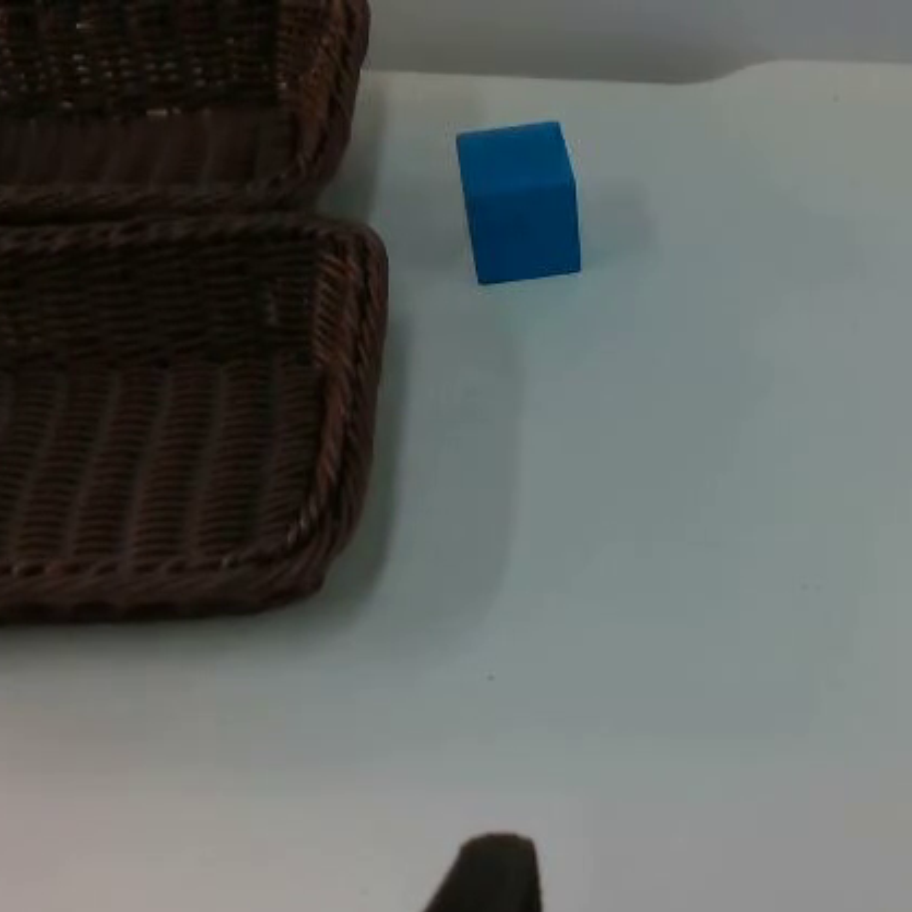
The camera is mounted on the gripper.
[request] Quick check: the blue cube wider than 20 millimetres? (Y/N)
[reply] Y.
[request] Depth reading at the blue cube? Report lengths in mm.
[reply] 584 millimetres.
